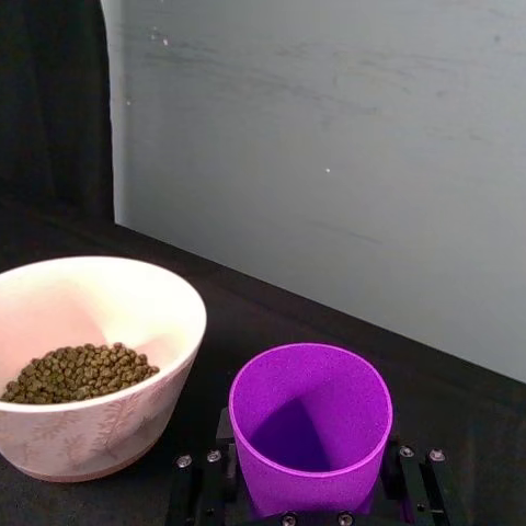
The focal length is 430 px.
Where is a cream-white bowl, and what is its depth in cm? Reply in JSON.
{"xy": [34, 309], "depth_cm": 26.7}
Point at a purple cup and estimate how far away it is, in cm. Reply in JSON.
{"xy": [310, 406], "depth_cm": 16.5}
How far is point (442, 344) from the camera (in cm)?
70.8
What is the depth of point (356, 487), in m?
0.12
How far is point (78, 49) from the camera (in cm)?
71.7
